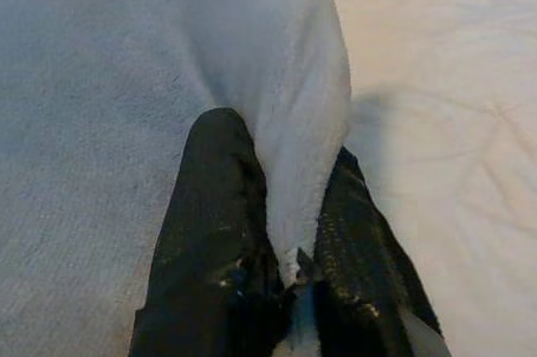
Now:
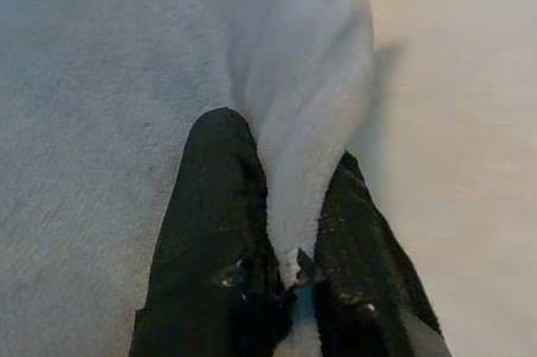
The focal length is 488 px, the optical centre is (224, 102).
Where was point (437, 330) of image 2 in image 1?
on the gripper
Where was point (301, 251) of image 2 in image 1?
on the gripper
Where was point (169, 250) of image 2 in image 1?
on the gripper
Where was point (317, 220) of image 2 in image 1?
on the gripper
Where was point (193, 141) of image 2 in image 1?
on the gripper
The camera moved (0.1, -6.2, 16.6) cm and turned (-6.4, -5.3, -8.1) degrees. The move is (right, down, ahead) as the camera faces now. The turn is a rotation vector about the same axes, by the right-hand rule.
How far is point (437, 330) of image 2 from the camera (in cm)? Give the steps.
Same point in image 1: it moves with the camera, so can't triangulate
Depth by eye ≈ 5.9 cm
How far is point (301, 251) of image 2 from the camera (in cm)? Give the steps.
Same point in image 1: it moves with the camera, so can't triangulate
Depth by eye ≈ 6.2 cm
